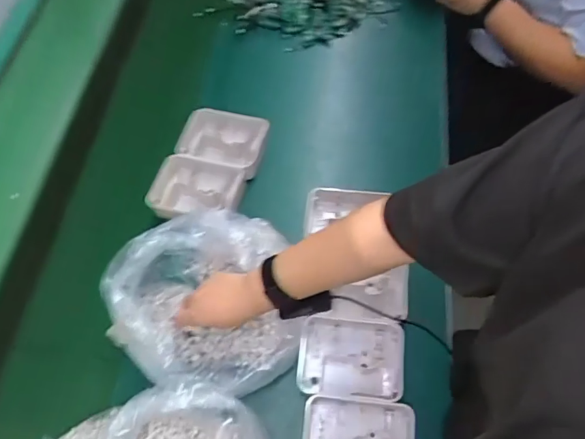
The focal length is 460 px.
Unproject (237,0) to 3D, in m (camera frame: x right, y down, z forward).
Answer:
(-0.106, -0.423, 0.891)

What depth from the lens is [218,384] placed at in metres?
0.571

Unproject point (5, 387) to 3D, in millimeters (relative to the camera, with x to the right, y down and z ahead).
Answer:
(-503, 294, 807)

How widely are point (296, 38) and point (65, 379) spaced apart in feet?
2.532

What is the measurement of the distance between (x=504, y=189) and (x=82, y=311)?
2.747 ft

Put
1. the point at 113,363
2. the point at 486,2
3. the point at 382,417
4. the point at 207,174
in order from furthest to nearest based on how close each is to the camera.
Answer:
the point at 113,363
the point at 486,2
the point at 207,174
the point at 382,417

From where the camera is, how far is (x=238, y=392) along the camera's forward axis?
57.2cm

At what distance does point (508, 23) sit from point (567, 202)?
69.7 cm

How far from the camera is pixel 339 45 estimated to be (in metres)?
0.884

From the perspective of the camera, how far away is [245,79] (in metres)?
0.892

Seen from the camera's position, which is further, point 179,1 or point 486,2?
point 179,1

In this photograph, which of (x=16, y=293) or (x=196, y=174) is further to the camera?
(x=16, y=293)

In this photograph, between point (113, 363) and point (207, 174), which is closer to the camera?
point (207, 174)

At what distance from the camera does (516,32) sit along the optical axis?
2.757 ft

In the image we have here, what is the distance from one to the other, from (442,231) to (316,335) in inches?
12.51

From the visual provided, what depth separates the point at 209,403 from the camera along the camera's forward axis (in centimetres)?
53.2

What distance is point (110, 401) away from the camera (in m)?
0.891

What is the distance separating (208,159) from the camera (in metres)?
0.720

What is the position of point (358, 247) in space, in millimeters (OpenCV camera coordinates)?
(66, 29, 466)

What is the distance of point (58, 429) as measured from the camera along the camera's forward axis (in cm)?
82.5

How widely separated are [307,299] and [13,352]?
2.024 feet

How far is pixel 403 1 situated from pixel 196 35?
1.337 ft

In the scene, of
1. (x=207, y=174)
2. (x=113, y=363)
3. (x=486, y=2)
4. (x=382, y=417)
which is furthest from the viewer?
(x=113, y=363)
